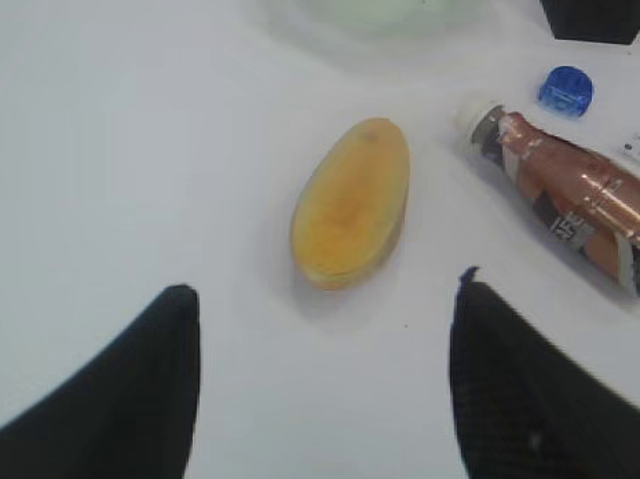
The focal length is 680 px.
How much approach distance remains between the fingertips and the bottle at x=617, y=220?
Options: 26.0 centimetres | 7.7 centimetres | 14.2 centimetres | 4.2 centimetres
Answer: 26.0 centimetres
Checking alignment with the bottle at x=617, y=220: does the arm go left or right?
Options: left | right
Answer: right
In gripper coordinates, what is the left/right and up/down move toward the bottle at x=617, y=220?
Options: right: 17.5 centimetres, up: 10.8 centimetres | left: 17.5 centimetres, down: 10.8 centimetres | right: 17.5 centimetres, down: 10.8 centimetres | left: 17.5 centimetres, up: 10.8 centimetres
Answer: right: 17.5 centimetres, down: 10.8 centimetres
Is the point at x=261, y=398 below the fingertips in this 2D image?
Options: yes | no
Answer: yes
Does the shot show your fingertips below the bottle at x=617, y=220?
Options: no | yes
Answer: yes
